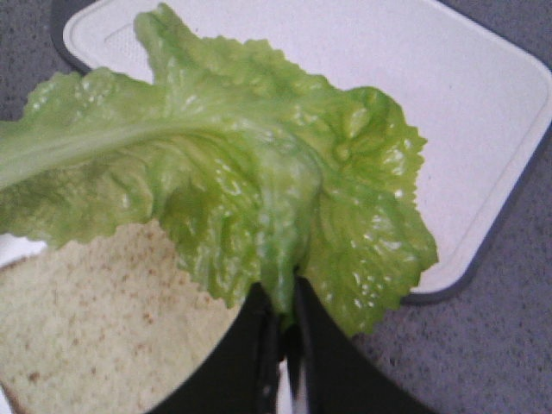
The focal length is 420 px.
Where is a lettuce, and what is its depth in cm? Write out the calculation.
Pixel: (274, 174)
Opposite edges: (28, 101), (424, 227)
Apparent size = √((424 - 28)² + (227 - 101)²) = 416 px
Actual size ≈ 13.3 cm
Depth = focal length · actual size / apparent size = 420 · 13.3 / 416 = 13.4 cm
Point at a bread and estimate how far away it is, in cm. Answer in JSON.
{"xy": [106, 327], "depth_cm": 18.7}
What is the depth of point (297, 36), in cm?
31.2
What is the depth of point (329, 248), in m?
0.132
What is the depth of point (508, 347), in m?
0.233
